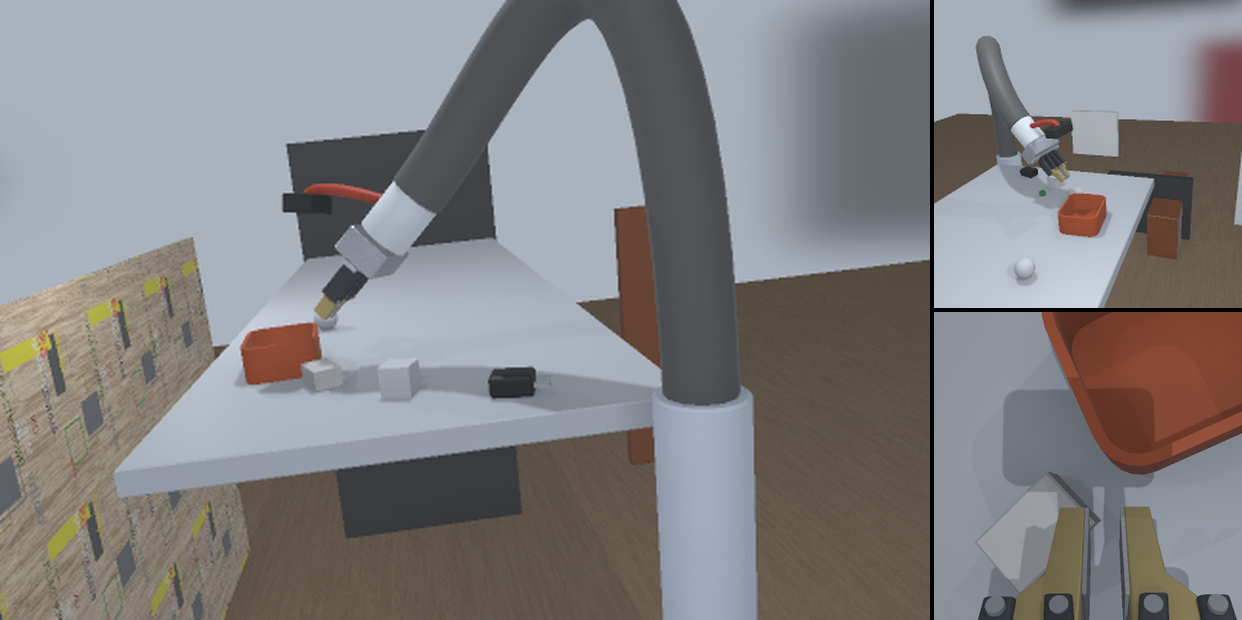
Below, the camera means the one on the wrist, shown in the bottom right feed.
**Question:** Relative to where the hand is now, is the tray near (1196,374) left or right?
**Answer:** It's right for the tray near (1196,374).

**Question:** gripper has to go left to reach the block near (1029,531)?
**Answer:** Yes

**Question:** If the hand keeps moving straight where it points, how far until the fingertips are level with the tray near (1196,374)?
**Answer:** 106 millimetres or so.

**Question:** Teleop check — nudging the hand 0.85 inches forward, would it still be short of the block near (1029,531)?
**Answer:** Yes

